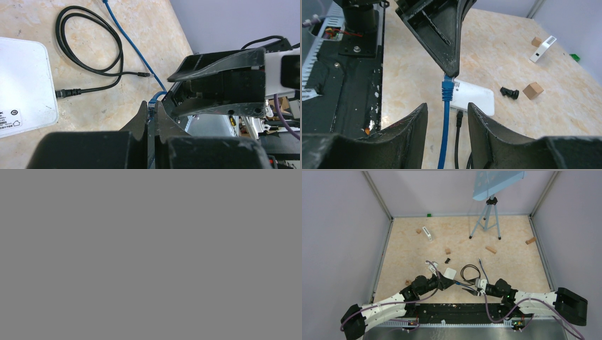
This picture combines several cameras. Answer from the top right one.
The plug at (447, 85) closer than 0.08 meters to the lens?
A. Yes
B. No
B
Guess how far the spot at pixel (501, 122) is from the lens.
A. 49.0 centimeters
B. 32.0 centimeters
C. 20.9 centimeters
B
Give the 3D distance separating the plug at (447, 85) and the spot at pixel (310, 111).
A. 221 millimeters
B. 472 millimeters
A
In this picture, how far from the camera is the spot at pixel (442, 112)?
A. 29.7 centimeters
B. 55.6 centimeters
A
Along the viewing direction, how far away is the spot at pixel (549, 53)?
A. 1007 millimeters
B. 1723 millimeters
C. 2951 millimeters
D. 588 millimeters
D
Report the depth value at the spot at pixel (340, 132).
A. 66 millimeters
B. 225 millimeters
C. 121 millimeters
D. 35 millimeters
B
